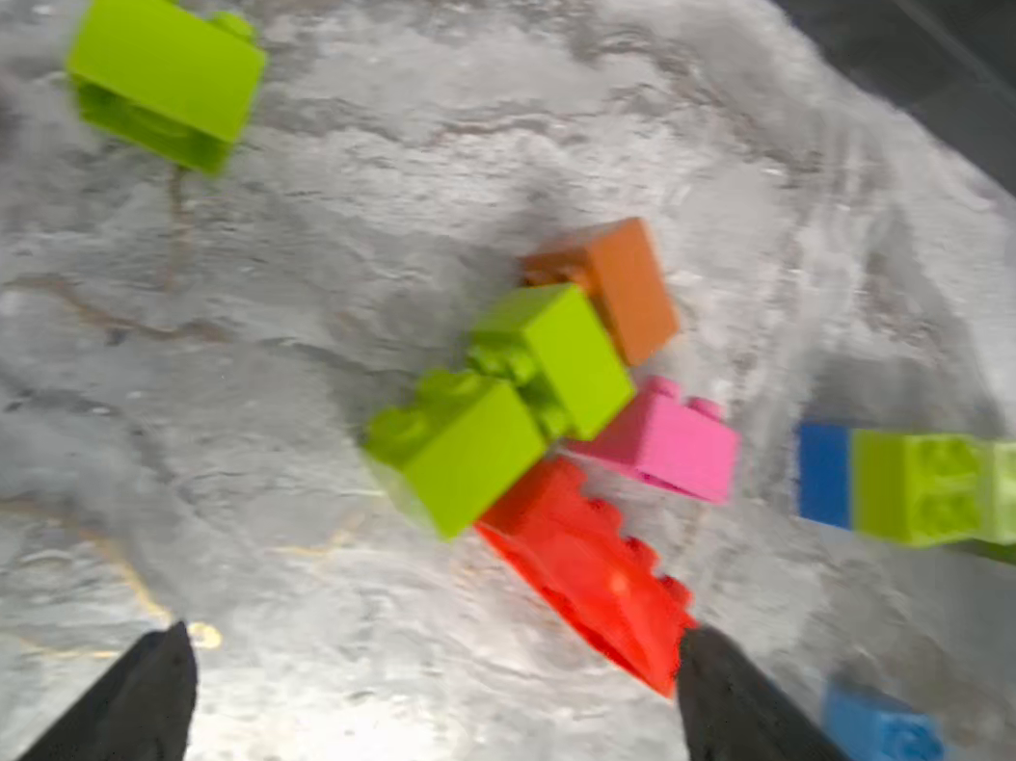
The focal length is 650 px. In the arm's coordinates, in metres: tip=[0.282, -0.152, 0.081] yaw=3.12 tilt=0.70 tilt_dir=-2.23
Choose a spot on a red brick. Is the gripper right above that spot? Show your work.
Red brick: at (585, 568)
Spot straight below the gripper: (306, 545)
Offset right in the image ~ 0.059 m
Offset up in the image ~ -0.005 m
Image right, in the arm's axes = (cos(yaw), sin(yaw)) = (cos(3.12), sin(3.12)) = (-1.000, 0.022)
Image up, in the arm's axes = (-sin(yaw), cos(yaw)) = (-0.022, -1.000)
Move = offset right * image right + offset up * image up = 0.059 * (-1.000, 0.022) + (-0.005) * (-0.022, -1.000) = (-0.059, 0.006) m
Target = tip + move = (0.282, -0.152) + (-0.059, 0.006) = (0.223, -0.146) m
Distance to move = sqrt((-0.059)**2 + 0.006**2) = 0.059 m
Lined up (within 0.02 m)? 0.059 >= 0.02, so no
